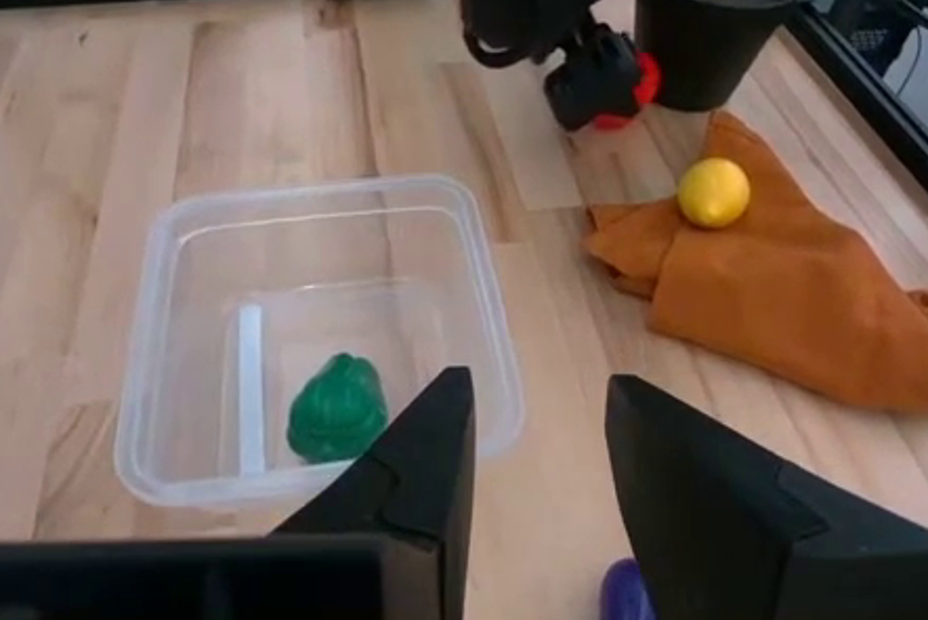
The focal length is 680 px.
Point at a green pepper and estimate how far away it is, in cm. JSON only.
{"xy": [339, 412], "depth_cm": 30.9}
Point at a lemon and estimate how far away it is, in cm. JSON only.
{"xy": [712, 188], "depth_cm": 42.9}
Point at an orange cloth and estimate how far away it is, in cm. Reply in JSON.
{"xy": [769, 288], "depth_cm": 38.1}
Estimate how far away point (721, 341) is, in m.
0.385
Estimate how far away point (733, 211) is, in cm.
42.9
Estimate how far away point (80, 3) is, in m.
0.599
